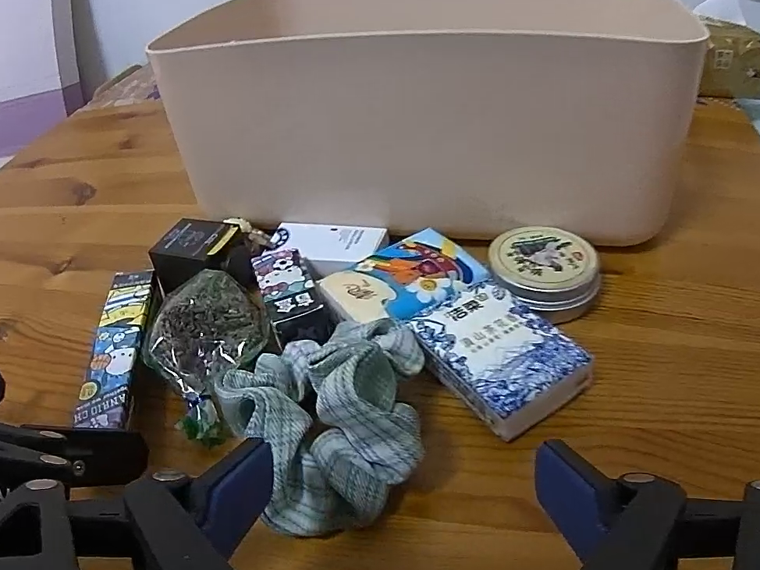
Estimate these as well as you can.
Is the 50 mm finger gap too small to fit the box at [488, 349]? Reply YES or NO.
YES
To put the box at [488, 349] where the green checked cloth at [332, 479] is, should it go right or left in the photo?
left
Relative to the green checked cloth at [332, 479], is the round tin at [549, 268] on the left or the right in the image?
right
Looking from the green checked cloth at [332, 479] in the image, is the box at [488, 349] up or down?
up
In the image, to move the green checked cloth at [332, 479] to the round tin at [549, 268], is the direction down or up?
up
